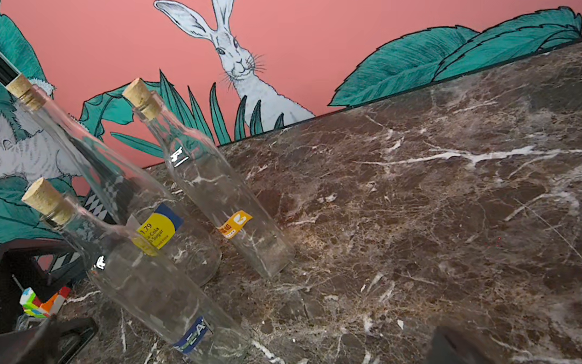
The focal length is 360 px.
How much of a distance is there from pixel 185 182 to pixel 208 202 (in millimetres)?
33

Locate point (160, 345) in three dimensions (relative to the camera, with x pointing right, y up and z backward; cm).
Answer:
(-17.6, -20.0, -48.6)

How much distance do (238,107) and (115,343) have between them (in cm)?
42.6

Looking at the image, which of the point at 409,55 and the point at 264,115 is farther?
the point at 264,115

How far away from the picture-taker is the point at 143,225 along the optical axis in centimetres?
43.0

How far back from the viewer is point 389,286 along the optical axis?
0.394m

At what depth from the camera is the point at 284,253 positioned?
45.7cm

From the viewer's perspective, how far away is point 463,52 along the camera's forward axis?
54.5cm

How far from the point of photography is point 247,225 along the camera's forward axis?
16.15 inches

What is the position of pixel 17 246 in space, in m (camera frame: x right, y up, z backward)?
(-0.249, -0.055, -0.305)

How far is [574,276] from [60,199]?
16.17 inches

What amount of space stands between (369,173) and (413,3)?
22.9 cm

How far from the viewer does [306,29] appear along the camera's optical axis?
22.09 inches

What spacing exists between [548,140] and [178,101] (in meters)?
0.597

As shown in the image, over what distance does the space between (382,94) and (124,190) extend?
0.431 metres

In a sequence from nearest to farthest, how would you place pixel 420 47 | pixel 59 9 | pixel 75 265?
1. pixel 75 265
2. pixel 420 47
3. pixel 59 9

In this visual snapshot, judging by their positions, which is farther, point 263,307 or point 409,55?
point 409,55

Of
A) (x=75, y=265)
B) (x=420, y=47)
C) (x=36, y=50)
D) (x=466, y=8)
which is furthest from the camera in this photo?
(x=36, y=50)

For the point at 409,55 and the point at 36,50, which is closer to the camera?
the point at 409,55

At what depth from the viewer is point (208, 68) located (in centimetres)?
64.9

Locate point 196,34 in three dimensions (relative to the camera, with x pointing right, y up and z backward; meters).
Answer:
(-0.169, 0.243, -0.602)

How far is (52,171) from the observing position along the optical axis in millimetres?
827

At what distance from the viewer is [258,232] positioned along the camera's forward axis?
42.2 cm
